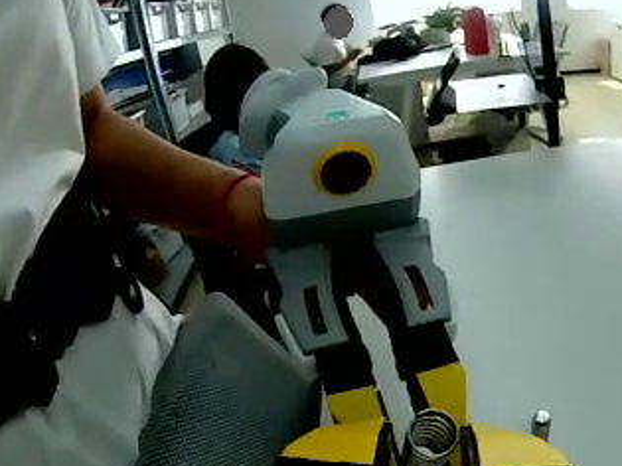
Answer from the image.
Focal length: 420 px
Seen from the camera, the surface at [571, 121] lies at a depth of 285 centimetres.
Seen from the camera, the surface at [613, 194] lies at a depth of 57 centimetres.
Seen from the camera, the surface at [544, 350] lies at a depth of 37 centimetres.
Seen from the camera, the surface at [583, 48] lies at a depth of 365 centimetres.
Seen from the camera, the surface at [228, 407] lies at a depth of 35 centimetres.
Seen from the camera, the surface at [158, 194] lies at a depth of 31 centimetres.
